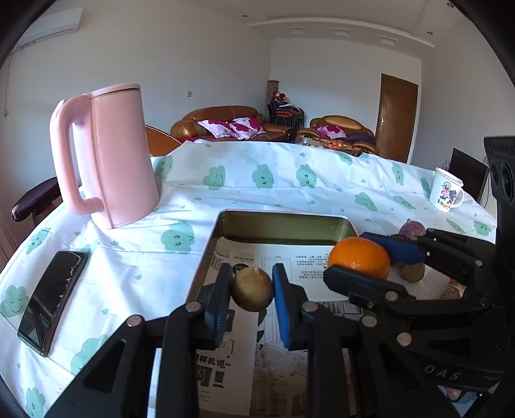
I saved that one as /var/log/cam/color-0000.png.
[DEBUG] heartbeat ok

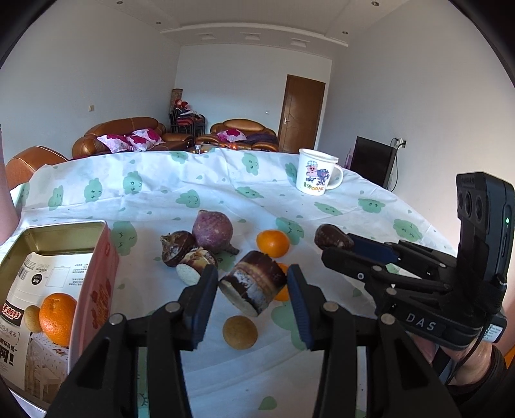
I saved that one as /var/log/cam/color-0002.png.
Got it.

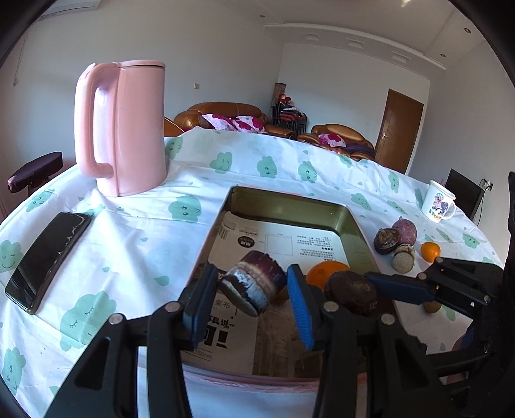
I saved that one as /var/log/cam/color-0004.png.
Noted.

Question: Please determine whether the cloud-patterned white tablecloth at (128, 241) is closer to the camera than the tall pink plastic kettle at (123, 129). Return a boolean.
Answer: True

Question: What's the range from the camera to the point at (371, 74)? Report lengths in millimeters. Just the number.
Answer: 2778

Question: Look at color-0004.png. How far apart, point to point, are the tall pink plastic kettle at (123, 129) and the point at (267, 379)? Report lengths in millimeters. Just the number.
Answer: 321

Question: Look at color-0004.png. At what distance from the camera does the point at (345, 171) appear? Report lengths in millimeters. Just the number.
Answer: 435

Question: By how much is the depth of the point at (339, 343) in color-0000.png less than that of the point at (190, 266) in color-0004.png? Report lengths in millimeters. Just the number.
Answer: 122

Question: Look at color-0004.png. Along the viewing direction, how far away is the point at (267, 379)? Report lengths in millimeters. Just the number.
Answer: 73

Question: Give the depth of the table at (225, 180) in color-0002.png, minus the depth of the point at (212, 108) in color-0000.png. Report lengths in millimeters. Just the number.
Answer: -2168

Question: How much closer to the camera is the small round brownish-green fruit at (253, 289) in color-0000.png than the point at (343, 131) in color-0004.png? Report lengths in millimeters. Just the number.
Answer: 3314

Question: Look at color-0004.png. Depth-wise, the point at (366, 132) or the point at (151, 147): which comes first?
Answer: point at (151, 147)

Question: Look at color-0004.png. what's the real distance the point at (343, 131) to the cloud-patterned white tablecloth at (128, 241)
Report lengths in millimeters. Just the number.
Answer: 4208

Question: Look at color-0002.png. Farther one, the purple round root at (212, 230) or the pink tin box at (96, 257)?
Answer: purple round root

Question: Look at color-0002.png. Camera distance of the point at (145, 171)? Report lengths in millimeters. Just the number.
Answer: 369

